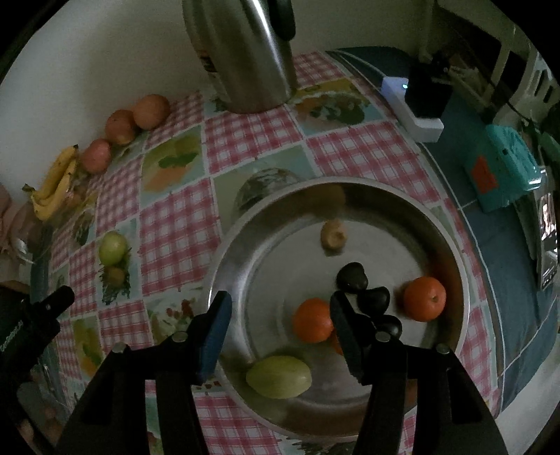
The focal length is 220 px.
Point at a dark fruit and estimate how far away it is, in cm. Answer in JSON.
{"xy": [350, 277], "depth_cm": 16.6}
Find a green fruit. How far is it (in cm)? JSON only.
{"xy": [279, 376], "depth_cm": 14.1}
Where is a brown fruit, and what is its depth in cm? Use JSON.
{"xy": [119, 127], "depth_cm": 28.6}
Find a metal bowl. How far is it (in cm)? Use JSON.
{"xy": [271, 261], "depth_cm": 20.1}
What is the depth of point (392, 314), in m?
0.166
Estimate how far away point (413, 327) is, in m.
0.156
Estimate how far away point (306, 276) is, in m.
0.193
